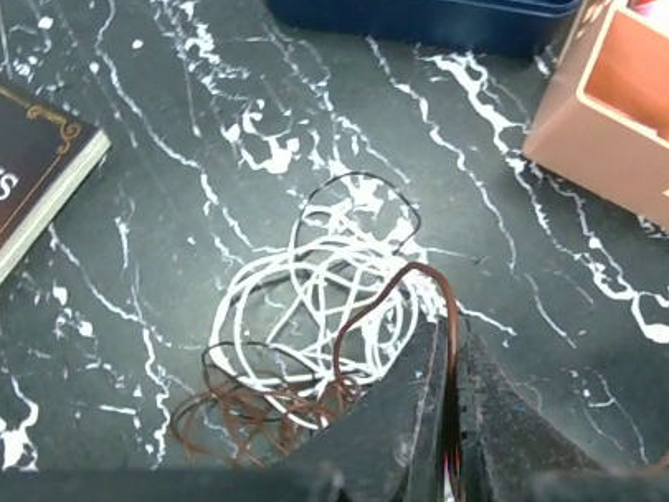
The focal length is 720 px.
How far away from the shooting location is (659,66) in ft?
1.270

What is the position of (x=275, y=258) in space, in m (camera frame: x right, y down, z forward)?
(-0.031, 0.004, 0.410)

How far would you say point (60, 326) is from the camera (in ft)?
1.293

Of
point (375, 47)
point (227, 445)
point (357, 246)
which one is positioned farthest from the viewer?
point (375, 47)

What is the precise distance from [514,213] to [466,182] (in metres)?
0.035

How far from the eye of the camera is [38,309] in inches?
15.54

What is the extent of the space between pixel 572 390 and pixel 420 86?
0.208 m

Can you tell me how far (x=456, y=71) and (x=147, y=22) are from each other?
184 mm

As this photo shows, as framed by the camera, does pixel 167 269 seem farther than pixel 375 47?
No

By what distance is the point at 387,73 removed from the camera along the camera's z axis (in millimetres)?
441

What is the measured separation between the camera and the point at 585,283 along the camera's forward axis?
16.68 inches

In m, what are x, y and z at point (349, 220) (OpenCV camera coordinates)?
(0.010, -0.018, 0.419)

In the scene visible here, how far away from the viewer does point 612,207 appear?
1.429 feet

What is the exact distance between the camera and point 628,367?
41.4cm

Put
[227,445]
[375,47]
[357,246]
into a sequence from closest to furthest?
[227,445]
[357,246]
[375,47]

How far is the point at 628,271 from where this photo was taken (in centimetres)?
42.7

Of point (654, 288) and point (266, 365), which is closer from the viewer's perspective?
point (266, 365)

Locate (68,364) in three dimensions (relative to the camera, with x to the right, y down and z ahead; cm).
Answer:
(-13.2, 5.7, 39.0)

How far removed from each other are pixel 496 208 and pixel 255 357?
166mm

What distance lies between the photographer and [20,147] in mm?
395

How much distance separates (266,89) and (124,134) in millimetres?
82

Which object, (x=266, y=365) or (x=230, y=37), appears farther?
(x=230, y=37)

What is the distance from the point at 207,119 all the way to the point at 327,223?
90 mm
